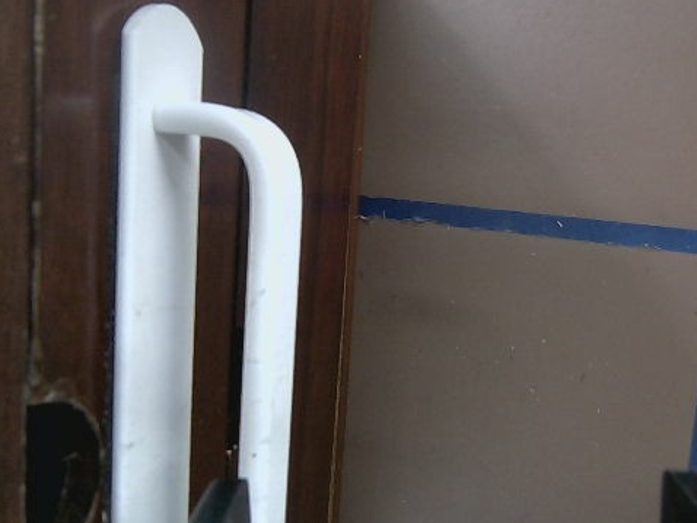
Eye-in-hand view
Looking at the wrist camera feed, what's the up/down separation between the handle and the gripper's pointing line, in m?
up: 0.087 metres
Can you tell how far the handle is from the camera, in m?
0.148 metres
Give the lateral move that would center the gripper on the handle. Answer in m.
left: 0.063 metres
